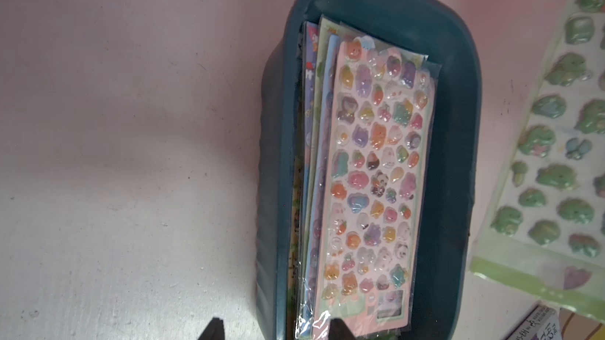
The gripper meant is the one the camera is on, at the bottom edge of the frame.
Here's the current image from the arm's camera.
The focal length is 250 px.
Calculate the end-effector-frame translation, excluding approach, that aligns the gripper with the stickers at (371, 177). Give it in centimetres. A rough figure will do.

7 cm to the right, then 2 cm up

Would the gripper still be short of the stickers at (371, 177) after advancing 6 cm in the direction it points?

yes

